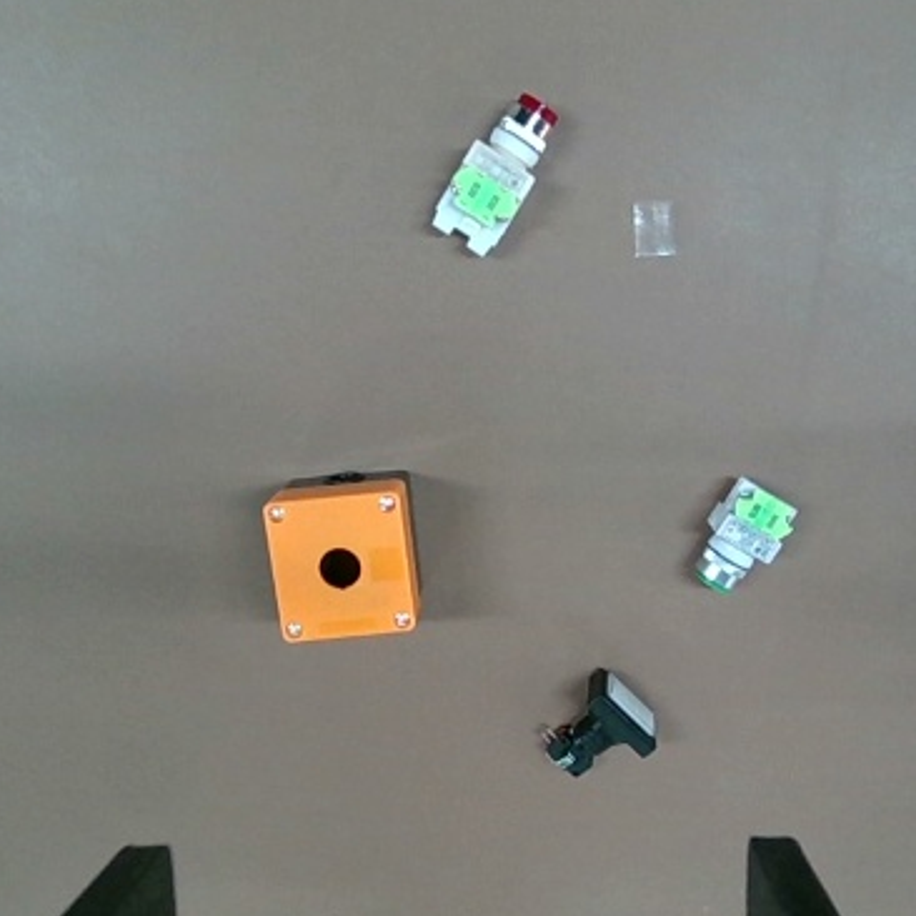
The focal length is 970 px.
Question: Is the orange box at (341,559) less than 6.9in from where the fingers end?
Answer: No

